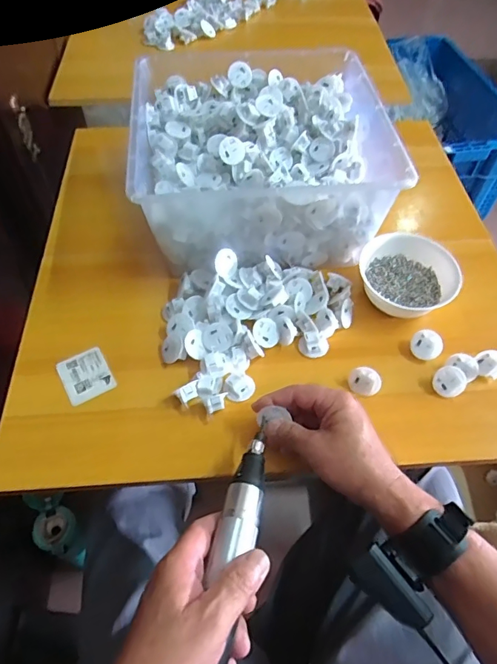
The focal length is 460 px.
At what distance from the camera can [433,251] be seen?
552mm

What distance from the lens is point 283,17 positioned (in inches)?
35.86

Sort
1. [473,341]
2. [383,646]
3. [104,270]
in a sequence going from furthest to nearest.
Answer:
[104,270]
[473,341]
[383,646]

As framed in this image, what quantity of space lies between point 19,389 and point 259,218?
315 millimetres

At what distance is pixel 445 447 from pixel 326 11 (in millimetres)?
863

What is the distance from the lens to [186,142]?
1.947 ft

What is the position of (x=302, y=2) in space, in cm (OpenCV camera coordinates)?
(10.8, -66.2, 93.2)

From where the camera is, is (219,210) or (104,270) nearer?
(219,210)

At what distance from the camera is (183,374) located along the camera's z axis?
50.4 cm

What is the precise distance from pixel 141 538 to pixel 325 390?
29.5cm

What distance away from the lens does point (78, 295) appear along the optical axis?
1.908ft

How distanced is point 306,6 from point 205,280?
2.330ft

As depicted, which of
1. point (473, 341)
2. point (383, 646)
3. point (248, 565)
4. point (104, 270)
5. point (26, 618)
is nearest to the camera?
point (248, 565)

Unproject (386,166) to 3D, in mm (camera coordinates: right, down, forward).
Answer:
(177, -211, 594)

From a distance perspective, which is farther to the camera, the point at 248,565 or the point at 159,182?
the point at 159,182

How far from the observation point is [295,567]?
634 millimetres

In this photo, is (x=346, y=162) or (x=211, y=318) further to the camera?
(x=346, y=162)

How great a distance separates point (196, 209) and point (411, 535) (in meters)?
0.388

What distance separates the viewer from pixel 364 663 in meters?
0.447

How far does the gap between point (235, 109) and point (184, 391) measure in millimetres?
360

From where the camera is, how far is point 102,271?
60.8cm

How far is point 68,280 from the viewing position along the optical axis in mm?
592

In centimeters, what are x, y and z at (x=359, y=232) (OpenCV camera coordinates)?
(13.2, -11.9, 55.3)
